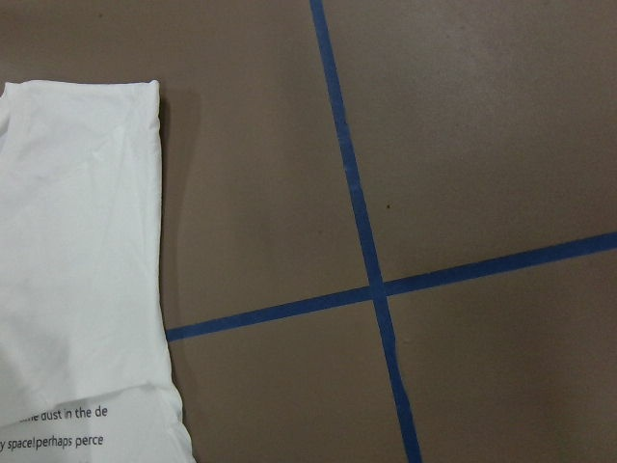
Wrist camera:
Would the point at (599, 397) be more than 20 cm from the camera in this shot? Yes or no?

yes

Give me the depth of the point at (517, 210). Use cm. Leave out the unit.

30

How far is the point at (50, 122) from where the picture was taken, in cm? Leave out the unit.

45

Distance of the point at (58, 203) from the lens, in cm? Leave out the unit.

43

